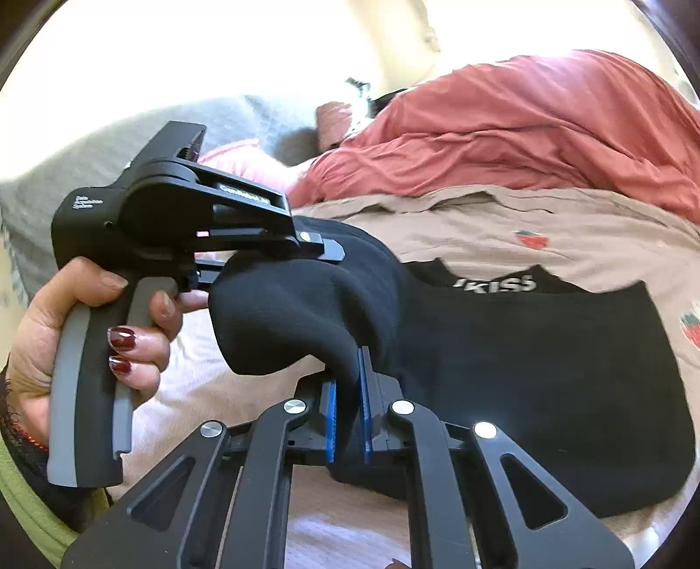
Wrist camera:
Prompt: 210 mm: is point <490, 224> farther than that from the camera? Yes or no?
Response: yes

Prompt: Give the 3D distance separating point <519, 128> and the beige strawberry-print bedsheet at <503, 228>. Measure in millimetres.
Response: 268 mm

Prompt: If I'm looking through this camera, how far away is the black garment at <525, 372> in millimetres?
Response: 153 mm

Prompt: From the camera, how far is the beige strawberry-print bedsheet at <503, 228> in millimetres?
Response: 363 mm

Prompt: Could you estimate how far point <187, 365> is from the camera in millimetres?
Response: 296 mm

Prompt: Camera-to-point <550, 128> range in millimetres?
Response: 359 mm

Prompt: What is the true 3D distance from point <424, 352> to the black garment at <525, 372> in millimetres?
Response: 81 mm

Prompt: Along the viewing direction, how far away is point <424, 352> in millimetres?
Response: 198 mm

